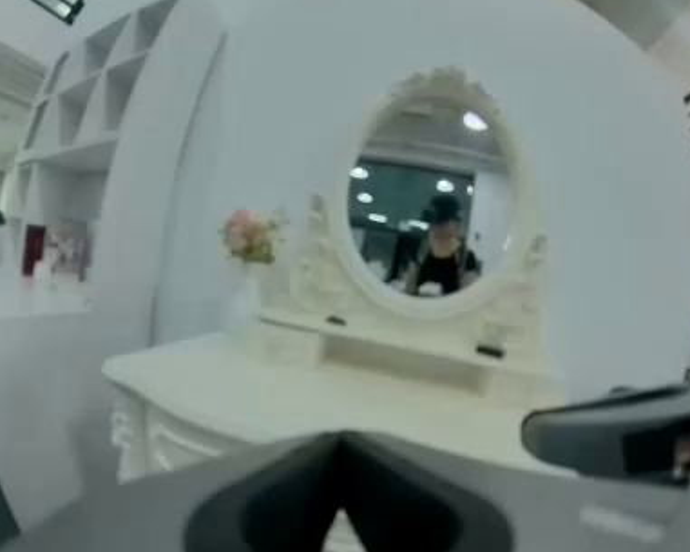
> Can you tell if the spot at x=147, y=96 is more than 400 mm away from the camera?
Yes
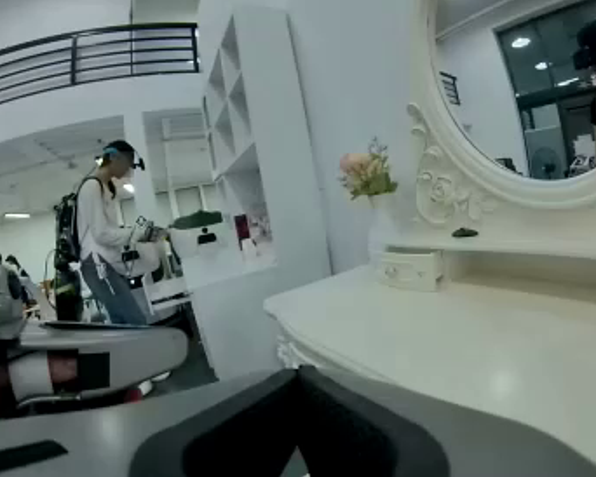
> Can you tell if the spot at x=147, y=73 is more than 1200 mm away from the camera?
Yes
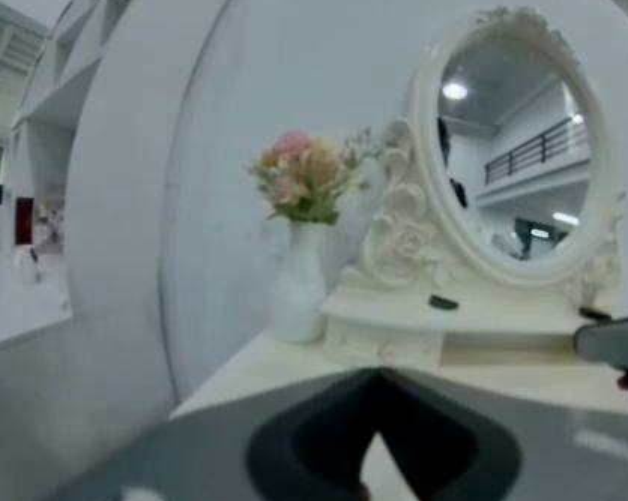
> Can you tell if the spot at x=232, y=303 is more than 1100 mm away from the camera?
No
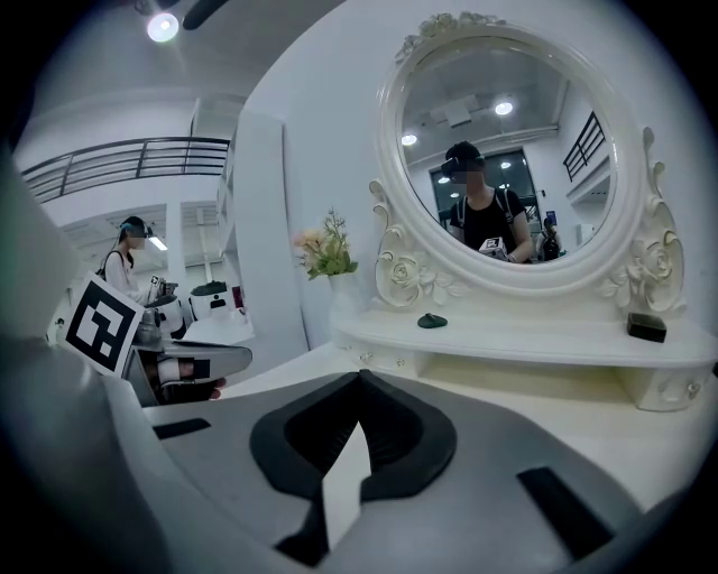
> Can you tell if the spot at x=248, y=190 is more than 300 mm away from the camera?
Yes
